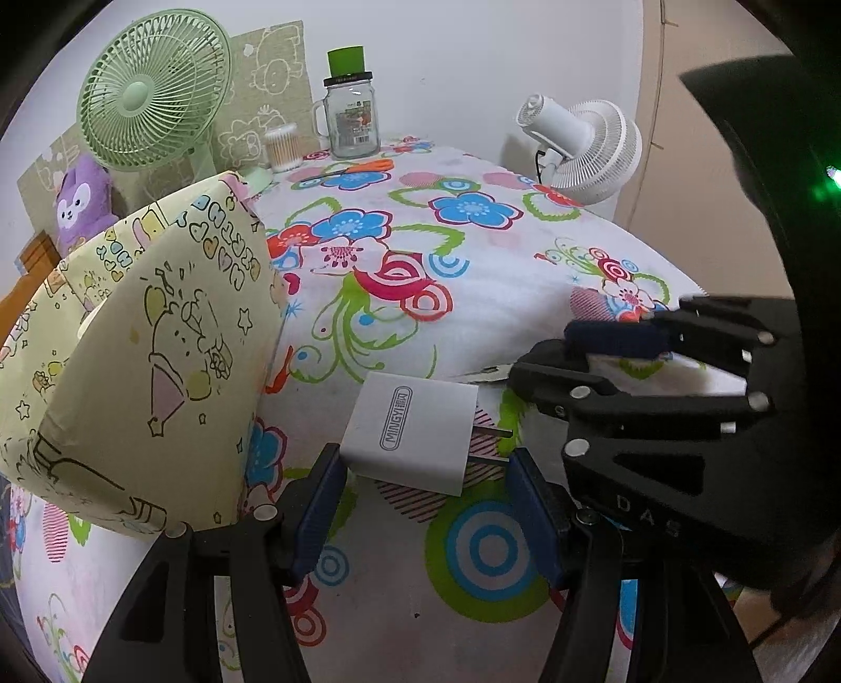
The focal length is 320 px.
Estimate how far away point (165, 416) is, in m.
0.074
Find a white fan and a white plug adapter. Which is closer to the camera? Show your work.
White fan: pixel (583, 145), depth ≈ 50.7 cm
White plug adapter: pixel (413, 433), depth ≈ 11.1 cm
Comparison: 11.1 < 50.7
Closer to the camera: white plug adapter
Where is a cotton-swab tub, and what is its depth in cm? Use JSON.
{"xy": [284, 148], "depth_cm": 38.5}
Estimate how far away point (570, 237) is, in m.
0.234
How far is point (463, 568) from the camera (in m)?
0.101
